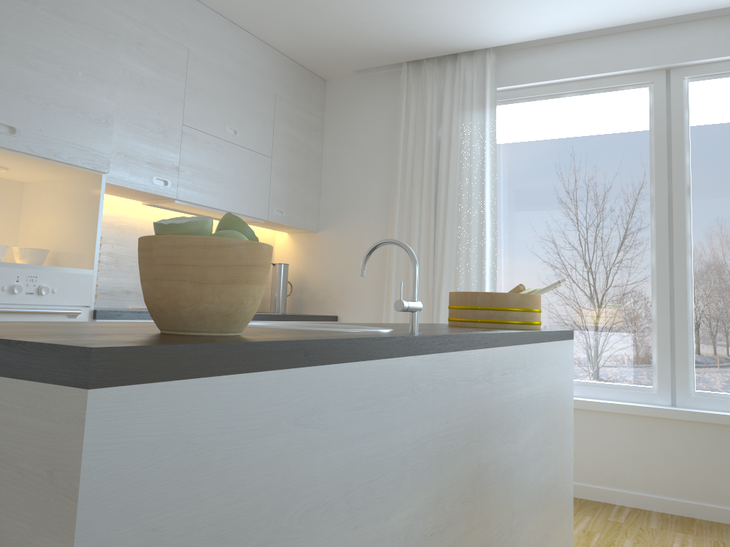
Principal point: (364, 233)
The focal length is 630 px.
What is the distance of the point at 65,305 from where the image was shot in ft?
8.62

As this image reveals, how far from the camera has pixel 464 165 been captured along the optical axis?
159 inches

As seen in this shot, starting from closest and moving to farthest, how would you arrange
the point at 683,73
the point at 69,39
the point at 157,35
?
1. the point at 69,39
2. the point at 157,35
3. the point at 683,73

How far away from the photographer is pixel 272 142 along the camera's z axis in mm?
4166

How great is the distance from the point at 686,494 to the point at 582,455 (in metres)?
0.54

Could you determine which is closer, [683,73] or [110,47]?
[110,47]

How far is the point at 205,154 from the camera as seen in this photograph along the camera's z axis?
3.61 metres

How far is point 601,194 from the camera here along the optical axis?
3784 mm

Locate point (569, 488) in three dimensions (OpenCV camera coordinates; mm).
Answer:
(822, 1025, 2539)

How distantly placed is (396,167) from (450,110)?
0.53 m

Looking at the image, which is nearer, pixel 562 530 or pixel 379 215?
pixel 562 530

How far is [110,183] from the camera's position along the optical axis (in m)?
3.03

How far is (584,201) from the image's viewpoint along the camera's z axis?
12.6 feet

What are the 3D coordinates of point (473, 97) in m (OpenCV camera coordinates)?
(0.70, -0.88, 4.08)

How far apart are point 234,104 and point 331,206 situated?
43.3 inches

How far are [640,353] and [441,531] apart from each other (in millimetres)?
2610

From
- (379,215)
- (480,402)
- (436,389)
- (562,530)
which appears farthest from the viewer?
(379,215)

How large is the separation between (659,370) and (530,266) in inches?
36.5

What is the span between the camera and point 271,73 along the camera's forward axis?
4164 mm

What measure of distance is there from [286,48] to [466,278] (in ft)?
6.30

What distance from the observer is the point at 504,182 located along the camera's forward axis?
13.4 ft

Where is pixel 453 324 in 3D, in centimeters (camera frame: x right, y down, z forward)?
(36, 37, 255)

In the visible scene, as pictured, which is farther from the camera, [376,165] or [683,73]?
[376,165]
